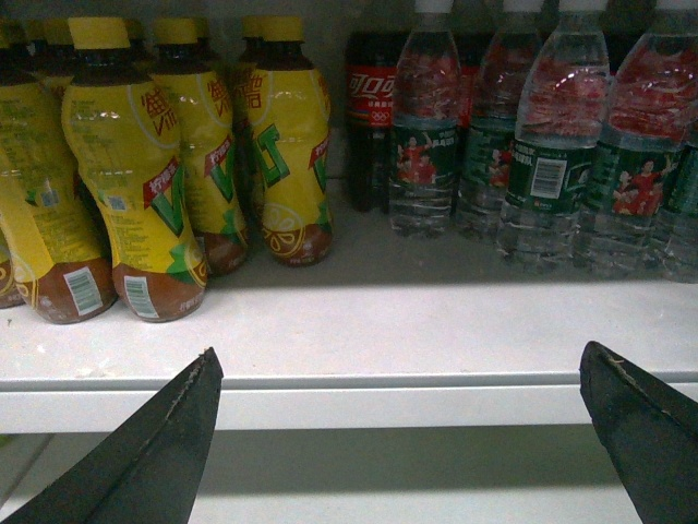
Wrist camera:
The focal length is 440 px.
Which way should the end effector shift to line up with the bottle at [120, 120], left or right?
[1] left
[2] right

1

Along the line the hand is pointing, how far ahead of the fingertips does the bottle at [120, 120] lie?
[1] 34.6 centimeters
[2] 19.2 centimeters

2

